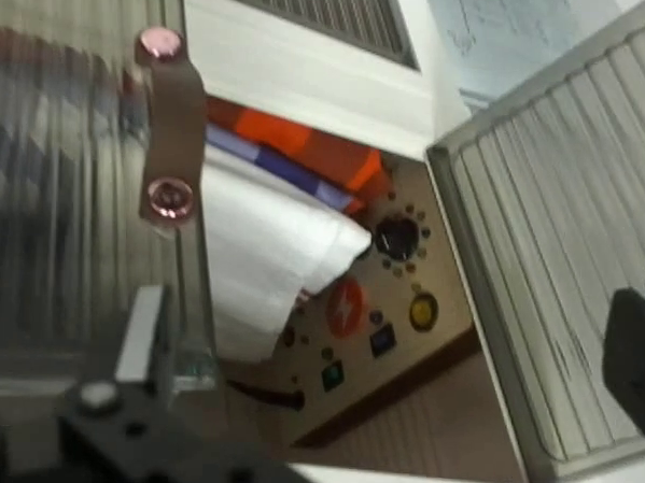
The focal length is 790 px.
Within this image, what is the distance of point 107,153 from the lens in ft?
1.125

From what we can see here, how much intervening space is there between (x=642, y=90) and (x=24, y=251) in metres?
0.307

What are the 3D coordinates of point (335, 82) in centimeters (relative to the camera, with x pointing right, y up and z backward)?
(0.7, 9.4, -46.7)

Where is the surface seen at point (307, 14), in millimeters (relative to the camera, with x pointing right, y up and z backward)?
(-10, 140, -488)

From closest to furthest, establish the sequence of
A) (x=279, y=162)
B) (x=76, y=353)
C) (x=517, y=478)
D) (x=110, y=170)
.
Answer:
(x=76, y=353) → (x=110, y=170) → (x=517, y=478) → (x=279, y=162)

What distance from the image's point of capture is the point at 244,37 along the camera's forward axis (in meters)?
0.445

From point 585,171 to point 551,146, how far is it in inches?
1.01

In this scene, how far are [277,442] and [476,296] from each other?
0.211 m

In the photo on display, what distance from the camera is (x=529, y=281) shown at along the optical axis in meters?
0.420

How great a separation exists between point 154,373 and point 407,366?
37.2 cm

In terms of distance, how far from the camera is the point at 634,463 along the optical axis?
36.1 centimetres

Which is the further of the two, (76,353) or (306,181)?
(306,181)

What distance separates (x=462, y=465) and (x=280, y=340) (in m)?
0.172

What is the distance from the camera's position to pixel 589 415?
378mm

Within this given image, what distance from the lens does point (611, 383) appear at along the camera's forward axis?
6.62 inches

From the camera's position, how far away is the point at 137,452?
0.334 ft

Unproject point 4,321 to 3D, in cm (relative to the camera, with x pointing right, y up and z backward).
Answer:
(-11.3, -2.9, -27.2)

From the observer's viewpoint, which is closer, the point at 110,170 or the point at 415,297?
the point at 110,170

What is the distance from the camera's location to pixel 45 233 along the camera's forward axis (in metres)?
0.304

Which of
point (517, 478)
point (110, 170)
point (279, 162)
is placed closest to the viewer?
point (110, 170)

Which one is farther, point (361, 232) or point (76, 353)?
point (361, 232)

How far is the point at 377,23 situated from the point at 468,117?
97mm

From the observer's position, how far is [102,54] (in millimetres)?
375
